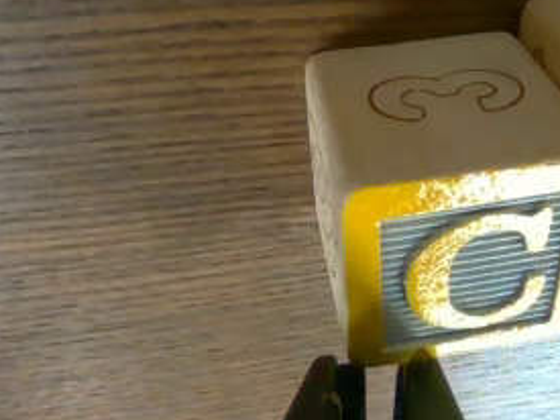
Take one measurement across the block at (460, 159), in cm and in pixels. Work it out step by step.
True size ≈ 4.0 cm
Opposite edges: (446, 40), (482, 345)
Size in pixels = sqrt((482 - 446)^2 + (345 - 40)^2) = 307 px
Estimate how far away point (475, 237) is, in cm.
7.3
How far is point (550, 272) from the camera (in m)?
0.077
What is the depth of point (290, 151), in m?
0.099
